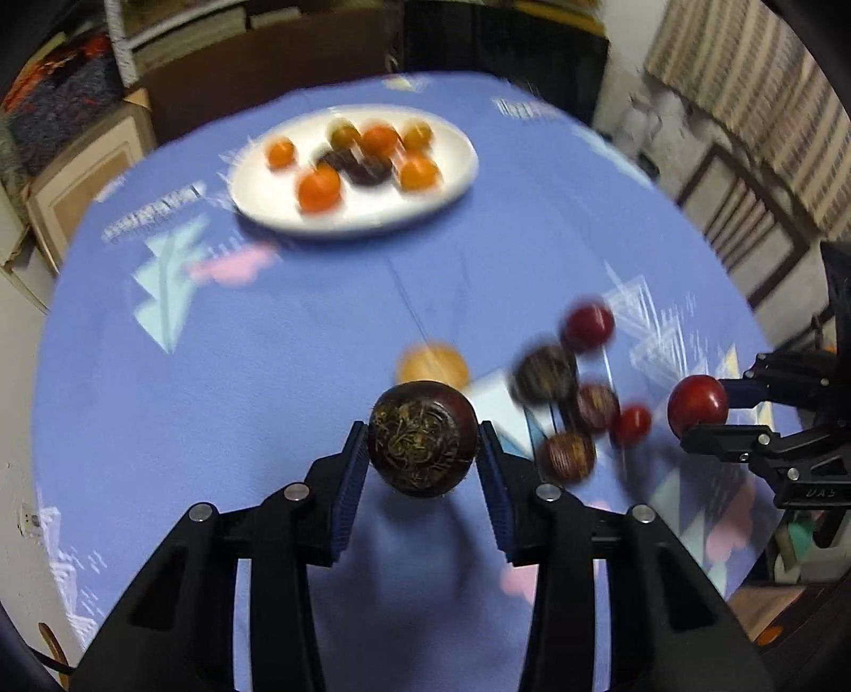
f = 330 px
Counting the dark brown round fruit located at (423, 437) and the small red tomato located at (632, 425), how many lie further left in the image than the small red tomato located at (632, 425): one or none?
one
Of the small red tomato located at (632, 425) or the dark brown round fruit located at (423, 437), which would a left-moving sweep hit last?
the dark brown round fruit
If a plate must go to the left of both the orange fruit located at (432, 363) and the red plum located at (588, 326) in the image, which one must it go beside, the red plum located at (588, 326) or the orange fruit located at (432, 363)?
the orange fruit
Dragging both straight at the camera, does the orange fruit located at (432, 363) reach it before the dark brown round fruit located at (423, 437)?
no
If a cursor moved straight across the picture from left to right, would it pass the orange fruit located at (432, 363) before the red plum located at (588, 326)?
yes
